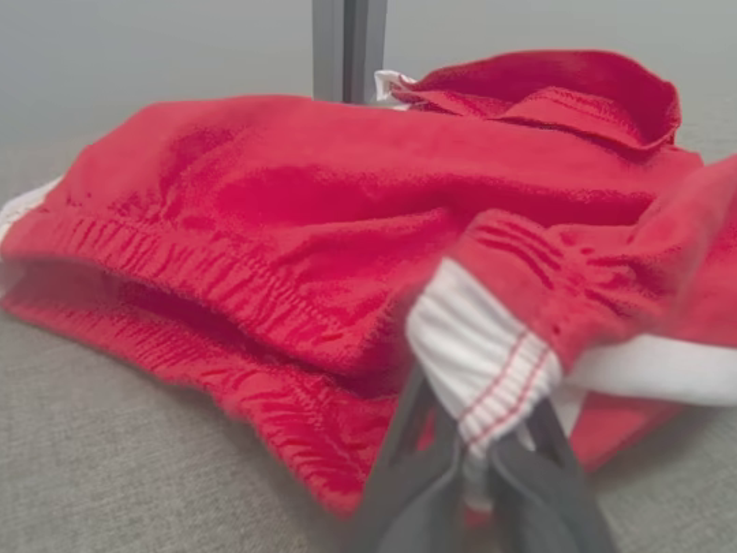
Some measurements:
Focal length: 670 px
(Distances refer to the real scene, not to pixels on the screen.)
The distance from point <273, 530> to point <30, 541> is 1.9 inches.
The camera's distance to point <178, 27> is greater than its distance to point <92, 314> by 14.3 inches.
Along the camera's viewing axis, point <30, 541> is 5.6 inches out.
The photo places point <93, 215> at a depth of 7.5 inches.
Of point <273, 530> and point <195, 86>, the shallower in depth is point <273, 530>.
The camera is separated from point <365, 12> by 24.2 inches.
